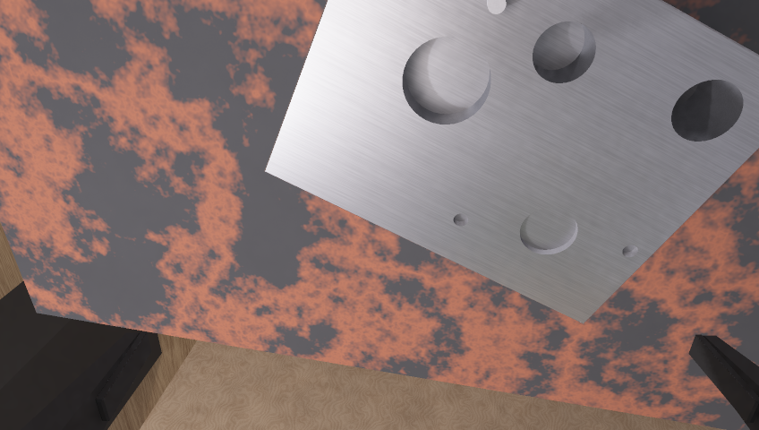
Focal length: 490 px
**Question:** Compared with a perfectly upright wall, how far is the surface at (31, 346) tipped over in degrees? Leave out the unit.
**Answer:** 0

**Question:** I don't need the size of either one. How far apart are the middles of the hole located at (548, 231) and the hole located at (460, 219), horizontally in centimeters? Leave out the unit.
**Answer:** 4

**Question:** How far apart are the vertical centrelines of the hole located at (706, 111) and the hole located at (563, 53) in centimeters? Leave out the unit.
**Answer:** 6

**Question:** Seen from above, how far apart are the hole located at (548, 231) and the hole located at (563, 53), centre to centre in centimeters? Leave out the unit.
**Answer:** 8

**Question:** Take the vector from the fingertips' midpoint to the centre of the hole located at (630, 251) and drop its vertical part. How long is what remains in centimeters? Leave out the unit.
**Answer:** 10

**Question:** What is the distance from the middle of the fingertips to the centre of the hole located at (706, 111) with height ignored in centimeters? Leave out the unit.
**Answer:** 10

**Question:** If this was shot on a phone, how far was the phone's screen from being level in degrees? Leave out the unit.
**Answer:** 32

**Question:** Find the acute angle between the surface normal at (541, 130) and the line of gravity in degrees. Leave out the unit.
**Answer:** 0

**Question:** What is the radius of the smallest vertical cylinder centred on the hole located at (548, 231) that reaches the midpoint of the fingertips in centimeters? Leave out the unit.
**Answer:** 7

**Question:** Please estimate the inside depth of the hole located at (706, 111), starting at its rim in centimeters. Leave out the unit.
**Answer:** 4

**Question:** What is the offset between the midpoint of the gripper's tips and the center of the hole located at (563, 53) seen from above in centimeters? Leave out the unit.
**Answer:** 5

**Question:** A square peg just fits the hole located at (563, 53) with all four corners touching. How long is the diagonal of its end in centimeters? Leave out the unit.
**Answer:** 2

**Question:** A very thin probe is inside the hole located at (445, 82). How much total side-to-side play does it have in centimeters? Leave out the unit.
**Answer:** 3

